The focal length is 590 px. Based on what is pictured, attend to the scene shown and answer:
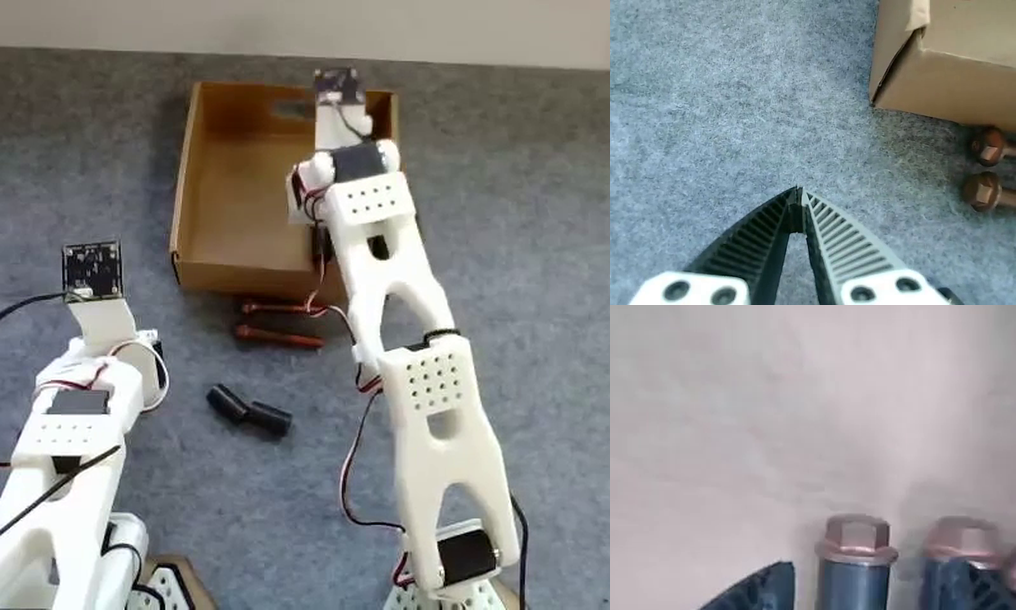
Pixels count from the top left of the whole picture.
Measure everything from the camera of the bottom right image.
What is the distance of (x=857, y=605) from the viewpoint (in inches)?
5.92

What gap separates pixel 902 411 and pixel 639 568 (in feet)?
0.292

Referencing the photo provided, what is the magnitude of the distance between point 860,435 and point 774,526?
3.6cm

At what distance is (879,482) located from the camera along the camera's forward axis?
16.5 cm

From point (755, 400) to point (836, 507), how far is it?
1.50 inches

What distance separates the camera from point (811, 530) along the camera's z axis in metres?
0.168

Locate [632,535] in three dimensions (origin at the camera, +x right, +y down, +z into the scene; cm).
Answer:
(-5.2, 2.3, 17.5)

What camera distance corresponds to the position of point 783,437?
0.169 metres

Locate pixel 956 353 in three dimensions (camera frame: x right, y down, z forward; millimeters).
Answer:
(40, -29, 161)

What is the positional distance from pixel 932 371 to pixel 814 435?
38 mm

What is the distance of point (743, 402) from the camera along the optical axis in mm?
170

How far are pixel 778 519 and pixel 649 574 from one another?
4.1 centimetres

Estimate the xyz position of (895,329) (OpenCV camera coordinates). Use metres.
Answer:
(0.023, -0.036, 0.163)

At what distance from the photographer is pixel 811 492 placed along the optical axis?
168mm

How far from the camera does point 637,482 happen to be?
175 millimetres

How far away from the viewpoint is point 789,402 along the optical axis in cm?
16.8

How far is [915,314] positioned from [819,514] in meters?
0.062

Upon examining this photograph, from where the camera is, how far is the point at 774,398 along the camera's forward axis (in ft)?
0.552
